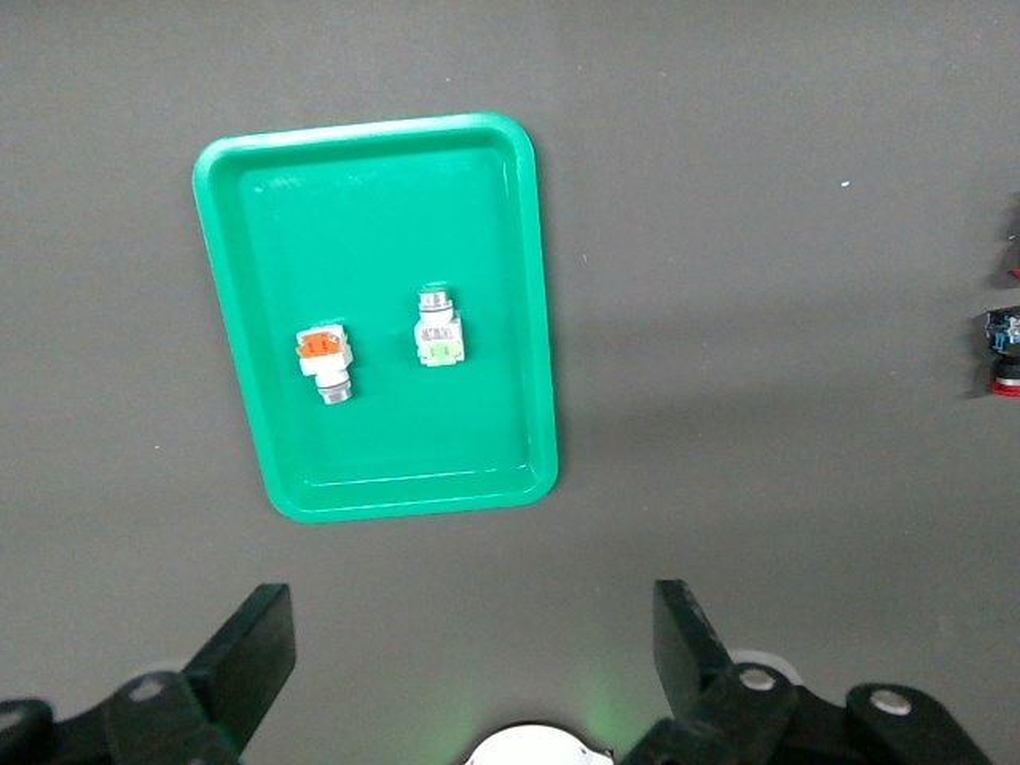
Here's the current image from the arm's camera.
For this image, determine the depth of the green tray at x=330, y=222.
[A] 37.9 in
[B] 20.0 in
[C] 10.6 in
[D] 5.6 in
B
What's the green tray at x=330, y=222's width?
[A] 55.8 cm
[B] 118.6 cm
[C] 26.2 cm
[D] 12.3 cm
C
